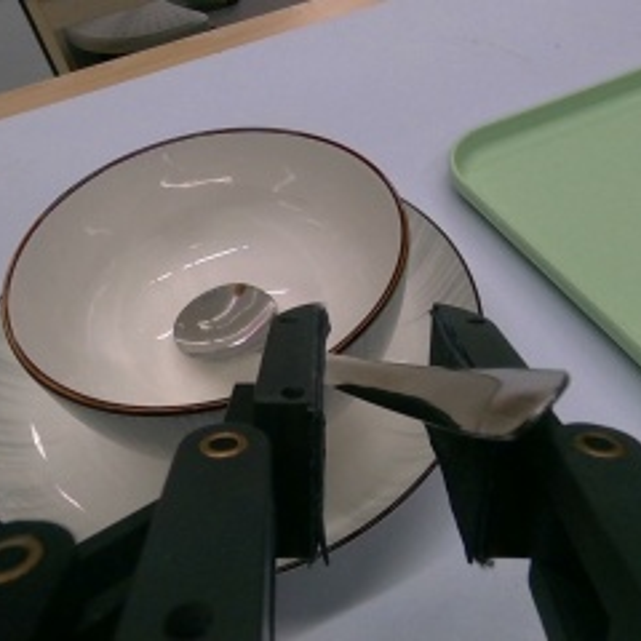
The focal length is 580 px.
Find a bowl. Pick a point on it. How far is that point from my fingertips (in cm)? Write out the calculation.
Where the fingertips would meet: pixel (367, 359), depth ≈ 11.4 cm
Bowl: pixel (260, 206), depth ≈ 20.7 cm
Ahead = object depth − fingertip depth = 20.7 − 11.4 = 9.3 cm
Right of the fingertips ≈ -3.0 cm
Down from the fingertips ≈ -4.8 cm
Distance = √(ahead² + right² + down²) = √(9.3² + (-3.0)² + (-4.8)²) = 10.9 cm
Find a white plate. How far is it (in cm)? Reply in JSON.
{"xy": [57, 471], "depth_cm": 18.5}
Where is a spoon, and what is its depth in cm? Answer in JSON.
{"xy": [220, 327], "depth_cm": 20.7}
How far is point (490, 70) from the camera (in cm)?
35.1
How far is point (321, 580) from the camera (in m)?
0.170
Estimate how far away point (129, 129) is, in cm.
35.2
